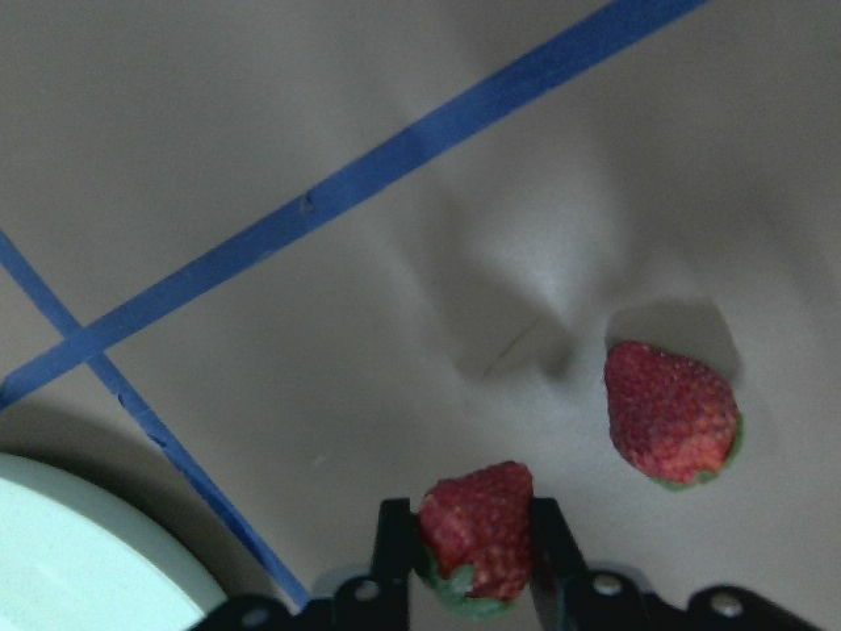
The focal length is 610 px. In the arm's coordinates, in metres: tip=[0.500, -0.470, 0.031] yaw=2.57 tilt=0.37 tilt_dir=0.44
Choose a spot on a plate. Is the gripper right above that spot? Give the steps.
Plate: at (88, 564)
Where the gripper would land: (484, 455)
Gap right in the picture ≈ -0.160 m
Gap up in the picture ≈ -0.071 m
Picture right, in the arm's axes = (cos(yaw), sin(yaw)) = (cos(2.57), sin(2.57)) = (-0.841, 0.541)
Picture up, in the arm's axes = (-sin(yaw), cos(yaw)) = (-0.541, -0.841)
Move = gap right × picture right + gap up × picture up = -0.160 × (-0.841, 0.541) + (-0.071) × (-0.541, -0.841) = (0.173, -0.027) m
Target = tip + move = (0.500, -0.470) + (0.173, -0.027) = (0.673, -0.497) m
Distance to move = √(0.173² + (-0.027)²) = 0.175 m
Lined up (within 0.02 m)? 0.175 ≥ 0.02, so no
